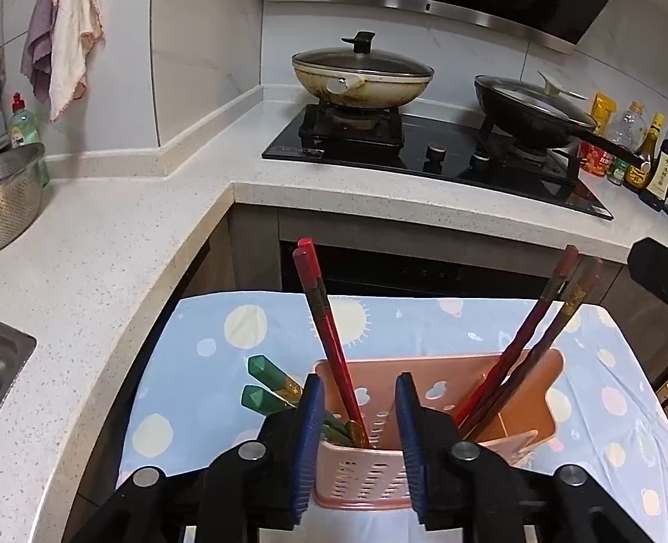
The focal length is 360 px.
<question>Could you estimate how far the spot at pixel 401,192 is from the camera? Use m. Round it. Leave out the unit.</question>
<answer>0.58</answer>
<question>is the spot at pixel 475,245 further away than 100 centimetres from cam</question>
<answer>No.</answer>
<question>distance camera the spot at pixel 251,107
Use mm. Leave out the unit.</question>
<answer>939</answer>
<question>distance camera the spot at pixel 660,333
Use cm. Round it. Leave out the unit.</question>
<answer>67</answer>
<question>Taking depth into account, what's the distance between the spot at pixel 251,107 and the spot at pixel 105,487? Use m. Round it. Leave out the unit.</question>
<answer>0.96</answer>
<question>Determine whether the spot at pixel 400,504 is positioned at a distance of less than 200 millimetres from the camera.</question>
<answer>No.</answer>
